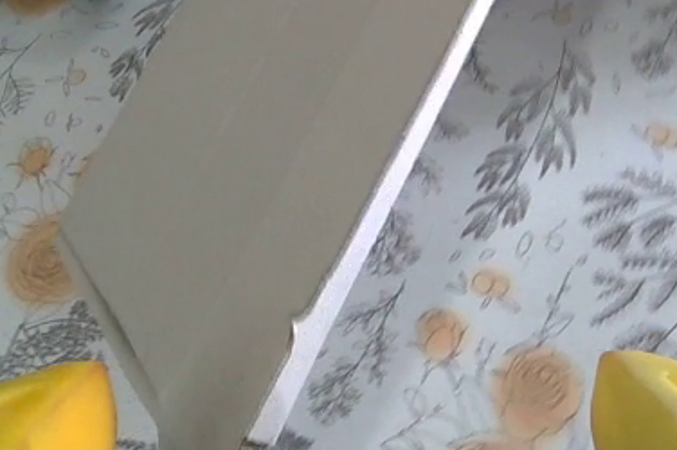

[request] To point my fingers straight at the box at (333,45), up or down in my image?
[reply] up
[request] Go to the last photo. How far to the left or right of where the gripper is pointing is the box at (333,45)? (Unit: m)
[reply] left by 0.003
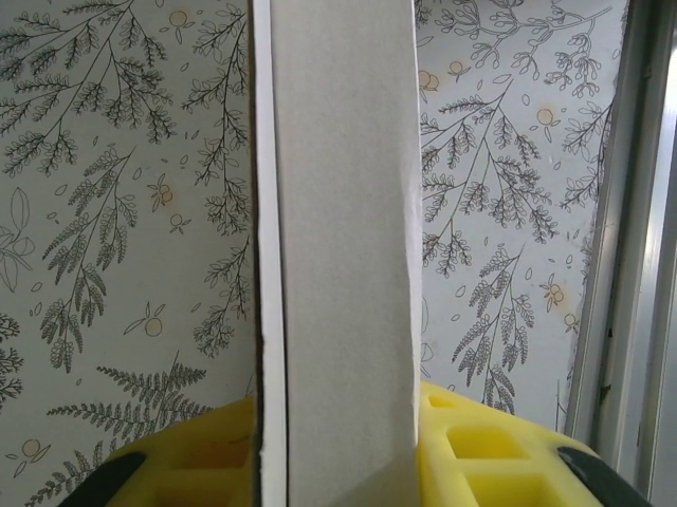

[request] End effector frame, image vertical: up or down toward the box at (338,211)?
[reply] up
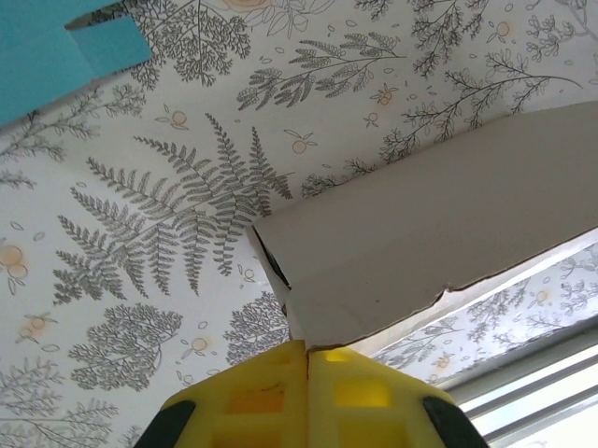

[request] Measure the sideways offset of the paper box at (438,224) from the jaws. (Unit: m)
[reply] right by 0.047
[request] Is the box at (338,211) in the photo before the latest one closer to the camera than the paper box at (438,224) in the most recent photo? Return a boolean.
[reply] True
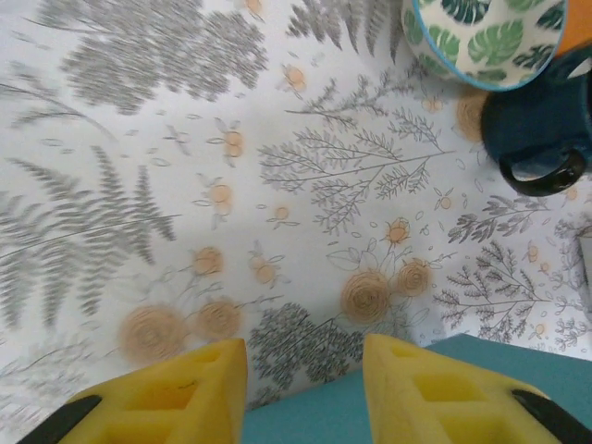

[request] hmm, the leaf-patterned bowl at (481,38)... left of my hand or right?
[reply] right
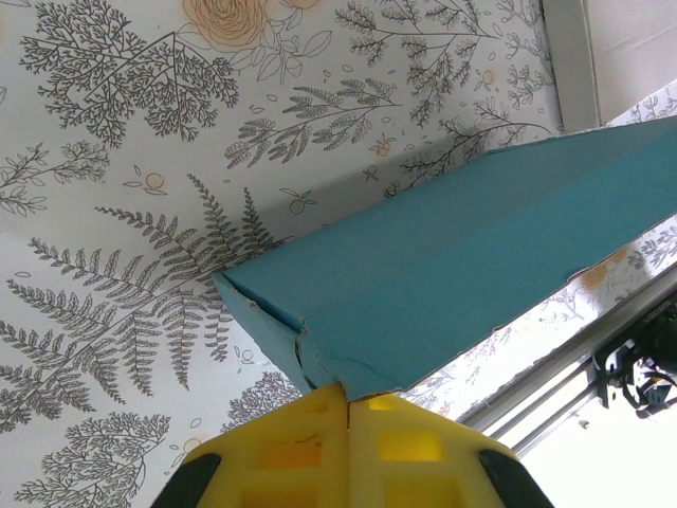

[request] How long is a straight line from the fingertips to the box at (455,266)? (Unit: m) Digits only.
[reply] 0.047
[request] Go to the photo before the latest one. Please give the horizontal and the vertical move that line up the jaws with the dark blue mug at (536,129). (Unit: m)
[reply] right by 0.159, up by 0.023
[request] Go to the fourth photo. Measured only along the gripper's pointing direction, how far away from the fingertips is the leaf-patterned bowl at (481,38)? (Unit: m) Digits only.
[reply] 0.239
